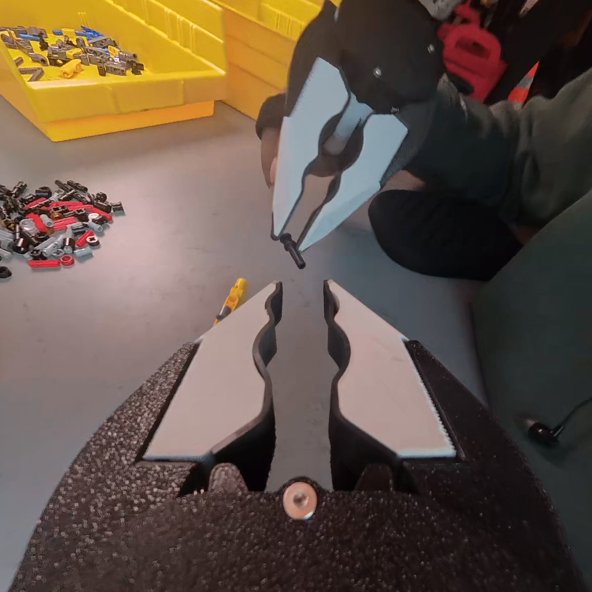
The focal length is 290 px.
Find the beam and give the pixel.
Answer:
(233, 299)

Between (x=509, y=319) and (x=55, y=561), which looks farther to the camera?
(x=509, y=319)

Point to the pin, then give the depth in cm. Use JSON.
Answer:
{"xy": [294, 251], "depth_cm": 16.9}

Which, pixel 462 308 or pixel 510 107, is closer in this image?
pixel 462 308

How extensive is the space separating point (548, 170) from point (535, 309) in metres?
0.204

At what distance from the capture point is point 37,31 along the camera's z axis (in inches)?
16.71

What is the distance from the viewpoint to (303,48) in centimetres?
17.2

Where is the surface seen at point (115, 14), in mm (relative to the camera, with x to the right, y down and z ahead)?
(-244, -381, 439)

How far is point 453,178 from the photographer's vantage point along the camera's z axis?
1.143 feet

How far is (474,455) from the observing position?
59 mm

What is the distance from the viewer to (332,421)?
0.256ft

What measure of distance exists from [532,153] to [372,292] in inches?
10.09

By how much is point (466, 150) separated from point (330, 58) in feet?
0.751

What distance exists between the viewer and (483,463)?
0.058 metres

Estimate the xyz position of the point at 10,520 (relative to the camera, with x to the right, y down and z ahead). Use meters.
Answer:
(-0.123, 0.098, 0.126)

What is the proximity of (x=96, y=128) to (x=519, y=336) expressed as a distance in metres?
0.427

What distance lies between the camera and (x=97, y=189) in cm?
27.4

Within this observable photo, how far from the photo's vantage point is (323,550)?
4.3 cm
